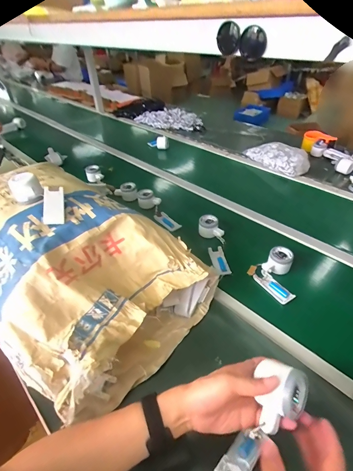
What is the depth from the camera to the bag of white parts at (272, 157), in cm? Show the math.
Opposite edges: (245, 149), (308, 170)
True size parallel to the image plane ≈ 29.1 cm
Apparent size = √((308 − 245)² + (170 − 149)²) = 66 px
Focal length ≈ 270 px
Depth = focal length × true size / apparent size = 270 × 29.1 / 66 = 119.0 cm
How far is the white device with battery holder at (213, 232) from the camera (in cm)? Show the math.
Opposite edges: (203, 215), (229, 274)
True size parallel to the image plane ≈ 18.8 cm
Apparent size = √((229 − 203)² + (274 − 215)²) = 64 px
Depth = focal length × true size / apparent size = 270 × 18.8 / 64 = 79.3 cm
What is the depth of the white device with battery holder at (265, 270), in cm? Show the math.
Opposite edges: (251, 265), (289, 301)
True size parallel to the image plane ≈ 13.4 cm
Apparent size = √((289 − 251)² + (301 − 265)²) = 52 px
Depth = focal length × true size / apparent size = 270 × 13.4 / 52 = 69.6 cm
